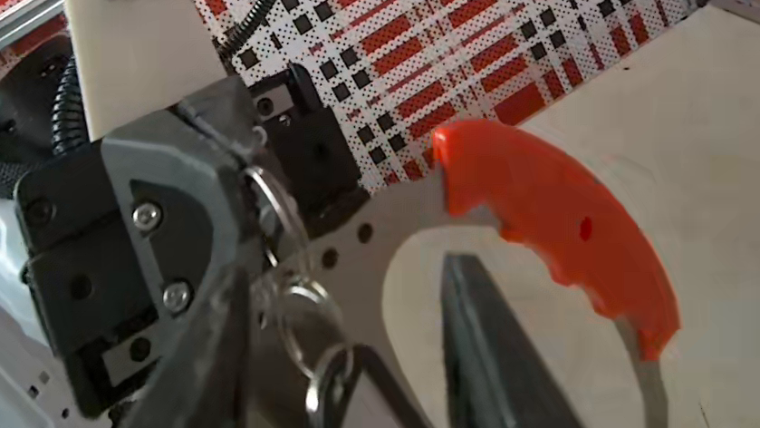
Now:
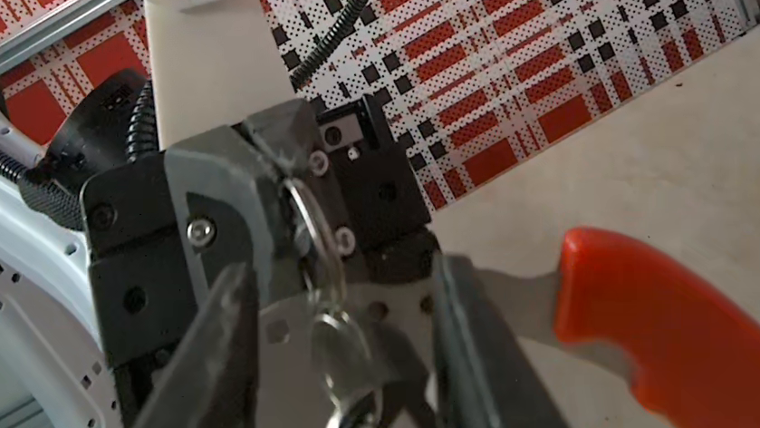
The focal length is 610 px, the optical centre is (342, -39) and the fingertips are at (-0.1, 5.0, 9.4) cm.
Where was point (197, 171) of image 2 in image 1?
[142, 160]
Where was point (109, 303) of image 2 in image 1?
[53, 295]
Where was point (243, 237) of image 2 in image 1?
[200, 221]
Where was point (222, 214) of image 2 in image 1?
[171, 198]
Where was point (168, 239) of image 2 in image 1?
[111, 226]
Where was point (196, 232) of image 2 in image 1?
[142, 217]
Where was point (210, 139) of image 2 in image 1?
[150, 126]
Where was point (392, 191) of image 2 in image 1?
[324, 153]
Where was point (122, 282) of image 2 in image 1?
[66, 272]
